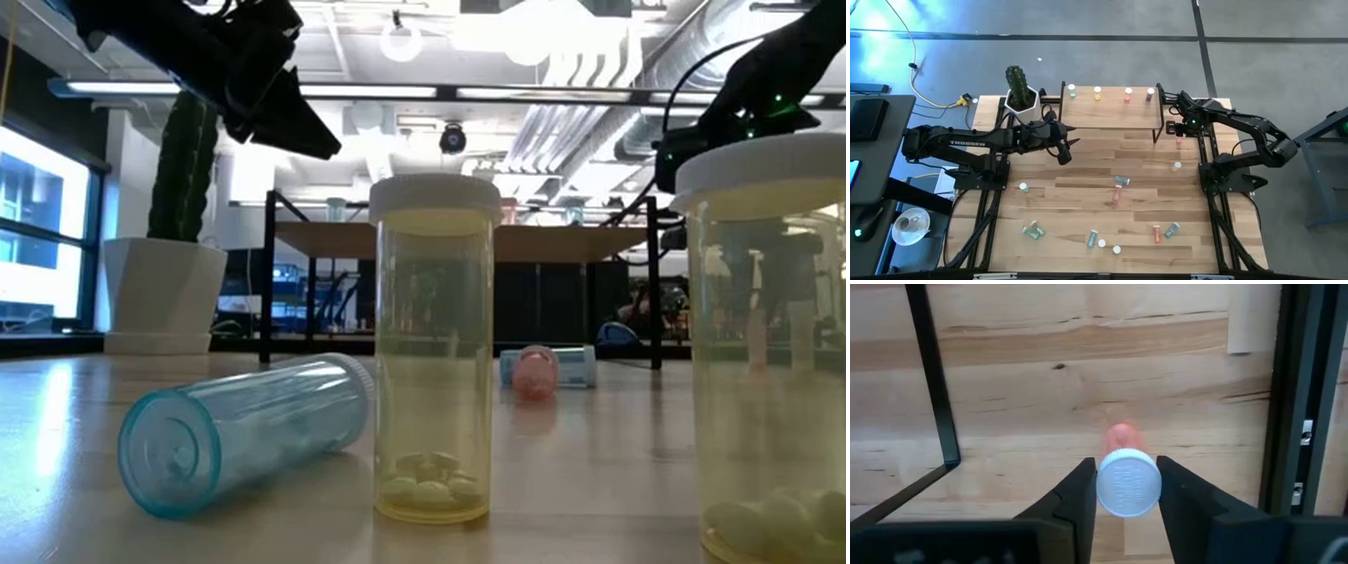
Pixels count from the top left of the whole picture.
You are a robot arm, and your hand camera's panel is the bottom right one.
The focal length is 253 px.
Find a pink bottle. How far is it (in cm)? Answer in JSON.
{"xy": [1120, 435], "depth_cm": 15.3}
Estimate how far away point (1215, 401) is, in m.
0.150
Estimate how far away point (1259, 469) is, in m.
0.159
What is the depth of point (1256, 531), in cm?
4.5
